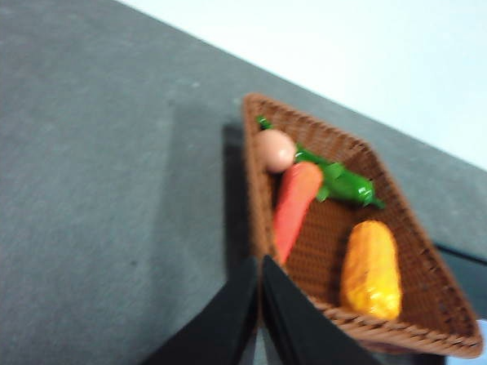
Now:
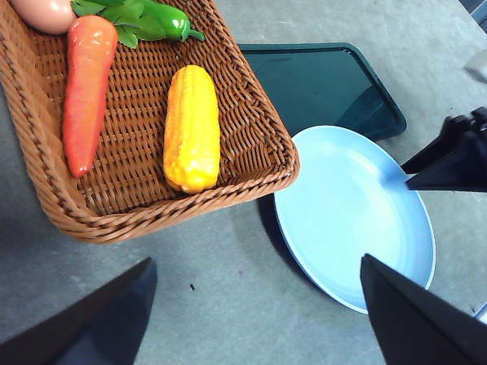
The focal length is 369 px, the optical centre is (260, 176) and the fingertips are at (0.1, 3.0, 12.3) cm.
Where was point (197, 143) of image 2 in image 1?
[384, 277]
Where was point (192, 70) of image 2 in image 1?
[375, 223]
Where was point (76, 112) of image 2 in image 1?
[284, 220]
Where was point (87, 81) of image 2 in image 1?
[296, 203]
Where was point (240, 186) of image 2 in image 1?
[425, 332]
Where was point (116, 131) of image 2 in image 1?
[299, 253]
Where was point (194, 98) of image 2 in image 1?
[379, 243]
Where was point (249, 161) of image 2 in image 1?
[422, 320]
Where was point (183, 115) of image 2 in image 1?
[369, 251]
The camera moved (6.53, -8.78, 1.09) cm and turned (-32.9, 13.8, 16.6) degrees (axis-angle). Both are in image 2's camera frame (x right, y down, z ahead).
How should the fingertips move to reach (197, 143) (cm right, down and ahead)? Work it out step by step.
Same point in image 1: (384, 277)
Lens distortion: small
With the camera's turn undone = (384, 277) rotated by (32.9, -13.8, -16.6) degrees = (284, 34)
Disparity in y = 34 - 143 = -109 px
Pixels from centre = 34 - 176 = -142 px
Depth = (focal length · move down - pixels from centre · move ahead) / disparity = (369 · (-8.78) - (-142) · 1.09) / (-109) = (-3239.82 - (-154.78)) / (-109) = -3085.04 / (-109) = 28.3 cm
Right of the camera = (x - centre x) · depth / focal length = (197 - 260) · 28.3 / 369 = -4.8 cm
Down from the camera = (y - centre y) · depth / focal length = (143 - 176) · 28.3 / 369 = -2.5 cm
Offset = (right, down, depth) - fingertips = (-4.8, -2.5, 28.3) - (0.1, 3.0, 12.3) = (-4.9, -5.5, 16.0) cm
Would closing now pinch that exact spot? no
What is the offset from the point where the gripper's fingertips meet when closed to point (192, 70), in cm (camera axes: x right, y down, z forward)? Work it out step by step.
Same point in image 1: (375, 223)
Lens distortion: small
With the camera's turn undone = (375, 223) rotated by (32.9, -13.8, -16.6) degrees = (265, -22)
Disparity in y = -22 - 70 = -92 px
Pixels from centre = -22 - 176 = -198 px
Depth = (focal length · move down - pixels from centre · move ahead) / disparity = (369 · (-8.78) - (-198) · 1.09) / (-92) = (-3239.82 - (-215.82)) / (-92) = -3024 / (-92) = 32.9 cm
Right of the camera = (x - centre x) · depth / focal length = (192 - 260) · 32.9 / 369 = -6.1 cm
Down from the camera = (y - centre y) · depth / focal length = (70 - 176) · 32.9 / 369 = -9.5 cm
Offset = (right, down, depth) - fingertips = (-6.1, -9.5, 32.9) - (0.1, 3.0, 12.3) = (-6.2, -12.5, 20.6) cm
Would closing now pinch that exact spot? no
